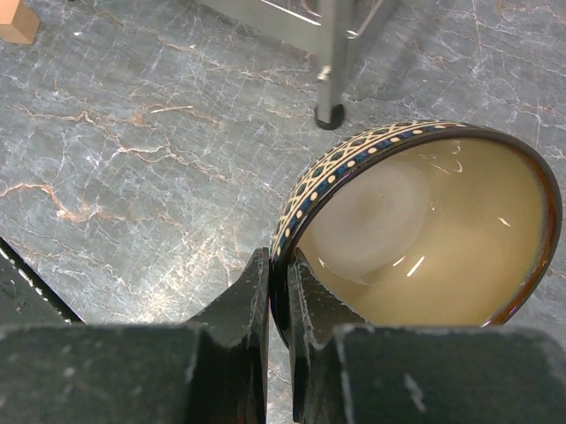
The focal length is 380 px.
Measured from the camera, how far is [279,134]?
292 mm

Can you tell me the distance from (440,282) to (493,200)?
0.137 feet

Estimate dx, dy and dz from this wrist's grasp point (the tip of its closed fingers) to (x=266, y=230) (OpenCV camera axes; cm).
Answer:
(-1.0, -0.4, 12.4)

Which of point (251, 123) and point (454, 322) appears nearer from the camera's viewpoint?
point (454, 322)

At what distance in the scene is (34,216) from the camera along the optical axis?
11.42 inches

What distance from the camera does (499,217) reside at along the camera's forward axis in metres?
0.154

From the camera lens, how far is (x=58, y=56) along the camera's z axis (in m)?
0.326

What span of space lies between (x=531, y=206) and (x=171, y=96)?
0.263m

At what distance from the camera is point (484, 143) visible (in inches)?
5.32

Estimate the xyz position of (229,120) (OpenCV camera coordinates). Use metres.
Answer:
(-0.042, -0.071, 0.298)

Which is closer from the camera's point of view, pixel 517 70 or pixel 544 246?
pixel 544 246

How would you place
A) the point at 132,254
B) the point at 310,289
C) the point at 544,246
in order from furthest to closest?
the point at 132,254 > the point at 544,246 > the point at 310,289

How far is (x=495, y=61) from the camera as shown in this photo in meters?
0.293

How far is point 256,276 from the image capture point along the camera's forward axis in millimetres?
110

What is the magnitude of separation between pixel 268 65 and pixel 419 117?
0.125 m

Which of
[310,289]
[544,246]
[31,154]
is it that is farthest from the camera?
[31,154]

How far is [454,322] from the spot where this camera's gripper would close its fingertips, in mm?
84

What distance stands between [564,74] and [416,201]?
222 mm

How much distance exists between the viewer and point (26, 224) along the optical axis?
11.37 inches

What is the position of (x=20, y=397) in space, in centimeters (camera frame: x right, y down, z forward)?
(-2.1, 1.5, 3.1)

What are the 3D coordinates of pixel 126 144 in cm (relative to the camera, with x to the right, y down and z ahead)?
(-12.3, -5.3, 30.0)

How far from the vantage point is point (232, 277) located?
0.267 meters

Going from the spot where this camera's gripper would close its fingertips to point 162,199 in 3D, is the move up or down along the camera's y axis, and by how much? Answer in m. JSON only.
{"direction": "up", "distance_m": 0.027}

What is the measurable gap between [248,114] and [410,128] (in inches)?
7.77

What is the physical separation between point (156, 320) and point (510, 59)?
1.074 feet

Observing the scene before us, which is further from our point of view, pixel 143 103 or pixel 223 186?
pixel 143 103

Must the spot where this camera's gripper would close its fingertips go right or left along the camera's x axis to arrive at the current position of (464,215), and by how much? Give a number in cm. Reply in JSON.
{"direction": "right", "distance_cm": 7.8}
